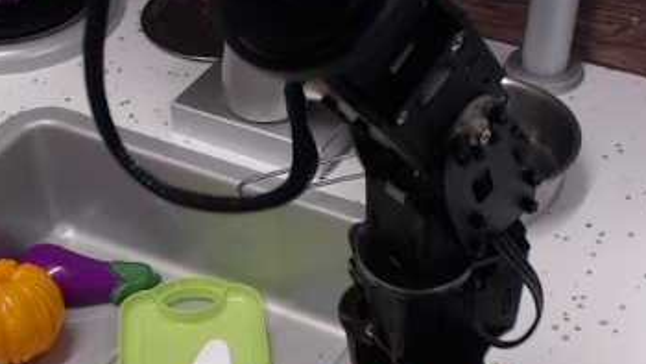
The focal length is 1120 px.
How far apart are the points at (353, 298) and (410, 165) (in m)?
0.10
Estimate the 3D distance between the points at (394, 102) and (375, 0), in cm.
4.6
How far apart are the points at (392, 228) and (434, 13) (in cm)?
8.7
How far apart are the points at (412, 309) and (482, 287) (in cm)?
2.5
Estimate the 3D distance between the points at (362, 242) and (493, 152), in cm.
6.5
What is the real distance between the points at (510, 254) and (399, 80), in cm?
10.4
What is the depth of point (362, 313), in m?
0.43
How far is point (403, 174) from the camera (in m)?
0.34
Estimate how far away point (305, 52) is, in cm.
24.0
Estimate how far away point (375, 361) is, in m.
0.45
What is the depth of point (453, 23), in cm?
27.4
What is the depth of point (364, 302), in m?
0.43
